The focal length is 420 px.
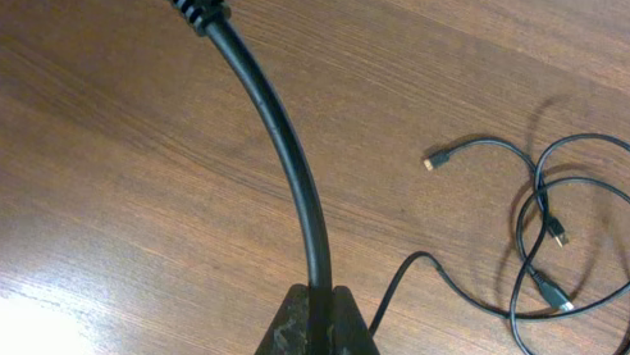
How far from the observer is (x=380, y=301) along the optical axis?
46.3 cm

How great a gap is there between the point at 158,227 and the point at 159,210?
1.9 cm

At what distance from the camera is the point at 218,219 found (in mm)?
474

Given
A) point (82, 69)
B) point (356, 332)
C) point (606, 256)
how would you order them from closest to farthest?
point (356, 332) < point (606, 256) < point (82, 69)

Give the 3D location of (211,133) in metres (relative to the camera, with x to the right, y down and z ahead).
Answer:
(-0.119, -0.051, 0.483)

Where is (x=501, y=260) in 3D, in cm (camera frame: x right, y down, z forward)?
(21.0, 9.4, 46.4)

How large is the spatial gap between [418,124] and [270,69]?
0.607 feet

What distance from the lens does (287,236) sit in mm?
471

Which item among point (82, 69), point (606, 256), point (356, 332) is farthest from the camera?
point (82, 69)

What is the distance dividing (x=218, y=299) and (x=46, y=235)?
208mm

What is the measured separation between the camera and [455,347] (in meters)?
0.457

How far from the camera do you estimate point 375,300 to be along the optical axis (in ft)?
1.520

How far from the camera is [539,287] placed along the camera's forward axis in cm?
45.5

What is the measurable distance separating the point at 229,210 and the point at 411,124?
23.1 cm

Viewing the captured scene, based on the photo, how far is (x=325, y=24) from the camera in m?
0.493

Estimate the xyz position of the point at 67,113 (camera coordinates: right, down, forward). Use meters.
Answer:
(-0.289, -0.075, 0.489)

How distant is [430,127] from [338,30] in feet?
0.526

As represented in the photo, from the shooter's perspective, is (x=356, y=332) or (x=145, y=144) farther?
(x=145, y=144)

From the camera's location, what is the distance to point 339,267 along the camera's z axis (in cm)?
46.7

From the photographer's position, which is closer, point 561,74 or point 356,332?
point 356,332

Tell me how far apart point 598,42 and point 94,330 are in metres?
0.674

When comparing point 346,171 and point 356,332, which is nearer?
point 356,332

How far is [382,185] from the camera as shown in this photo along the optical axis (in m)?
0.474
